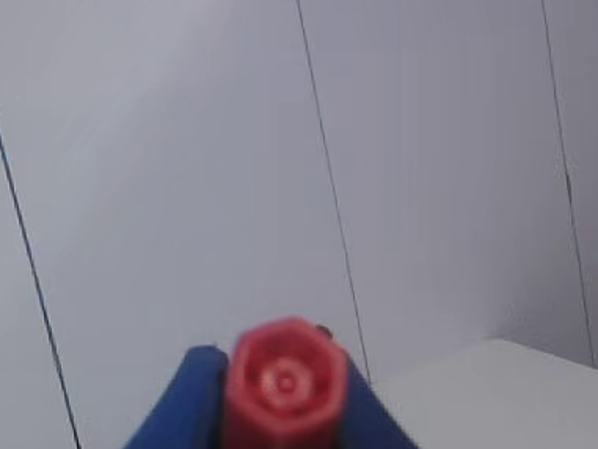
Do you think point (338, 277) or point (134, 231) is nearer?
point (134, 231)

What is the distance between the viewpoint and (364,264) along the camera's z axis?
1.028 metres

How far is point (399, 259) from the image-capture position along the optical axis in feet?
3.451

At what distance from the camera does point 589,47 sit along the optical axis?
1.165 m

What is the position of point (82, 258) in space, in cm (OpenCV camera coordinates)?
(-24.3, 3.8, 85.6)

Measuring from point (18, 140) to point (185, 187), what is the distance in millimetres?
197

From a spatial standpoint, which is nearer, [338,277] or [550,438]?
[550,438]

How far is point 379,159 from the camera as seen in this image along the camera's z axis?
102.0 cm

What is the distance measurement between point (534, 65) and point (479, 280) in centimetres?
31.7

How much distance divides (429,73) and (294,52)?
20.3cm

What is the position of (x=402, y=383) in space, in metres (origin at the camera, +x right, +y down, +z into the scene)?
(0.140, 0.216, 1.069)

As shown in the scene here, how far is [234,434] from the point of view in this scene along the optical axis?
80 mm

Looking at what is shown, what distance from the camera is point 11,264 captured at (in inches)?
32.20

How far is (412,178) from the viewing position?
104.6 cm

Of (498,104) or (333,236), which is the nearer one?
(333,236)

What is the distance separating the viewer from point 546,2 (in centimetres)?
113.4

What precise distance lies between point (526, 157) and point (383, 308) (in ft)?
1.004

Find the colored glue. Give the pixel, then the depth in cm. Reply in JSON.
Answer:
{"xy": [284, 405], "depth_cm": 7.7}
